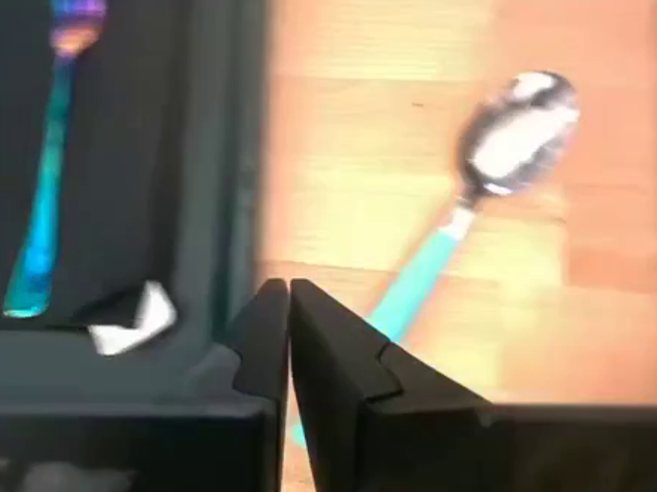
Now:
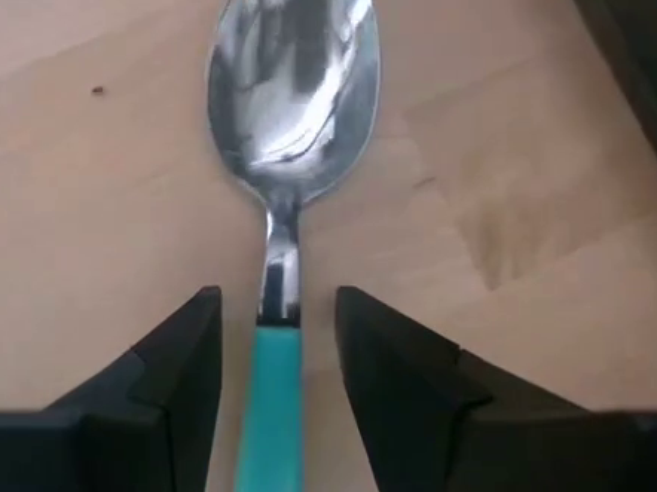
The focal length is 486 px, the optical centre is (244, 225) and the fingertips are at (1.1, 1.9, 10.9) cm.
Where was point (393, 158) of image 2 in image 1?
[547, 200]
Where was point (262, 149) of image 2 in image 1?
[477, 155]
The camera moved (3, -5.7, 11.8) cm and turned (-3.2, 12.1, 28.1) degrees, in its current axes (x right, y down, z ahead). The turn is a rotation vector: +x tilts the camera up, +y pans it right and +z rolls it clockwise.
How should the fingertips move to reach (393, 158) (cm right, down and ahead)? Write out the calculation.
Same point in image 1: (547, 200)
Lens distortion: small
Without the rotation = (547, 200) rotated by (3.2, -12.1, -28.1) degrees = (377, 72)
Shift in y = 72 - 158 = -86 px
Pixels from centre = 72 - 225 = -153 px
Depth = (focal length * move down - pixels from centre * move ahead) / shift = (486 * (-5.7) - (-153) * 11.8) / (-86) = (-2770.2 - (-1805.4)) / (-86) = -964.8 / (-86) = 11.2 cm
Right of the camera = (x - centre x) * depth / focal length = (393 - 244) * 11.2 / 486 = 3.4 cm
Down from the camera = (y - centre y) * depth / focal length = (158 - 225) * 11.2 / 486 = -1.5 cm
From the fingertips = (right, down, depth) - fingertips = (3.4, -1.5, 11.2) - (1.1, 1.9, 10.9) = (2.3, -3.4, 0.3) cm
Would the fingertips close on that exact spot? no
